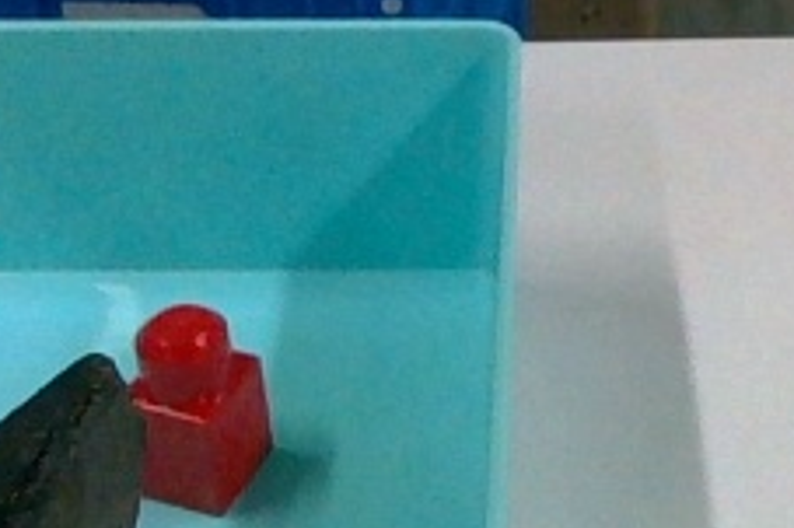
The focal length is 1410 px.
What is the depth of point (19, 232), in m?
0.49
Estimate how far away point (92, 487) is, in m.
0.09
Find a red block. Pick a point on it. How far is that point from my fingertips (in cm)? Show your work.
Where the fingertips would meet: at (708, 377), depth ≈ 10.1 cm
Red block: at (201, 403), depth ≈ 39.2 cm
Ahead = object depth - fingertip depth = 39.2 - 10.1 = 29.1 cm
Right of the fingertips ≈ -11.5 cm
Down from the fingertips ≈ 7.3 cm
Straight-line distance = √(ahead² + right² + down²) = √(29.1² + (-11.5)² + 7.3²) = 32.1 cm
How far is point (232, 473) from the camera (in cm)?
40.5
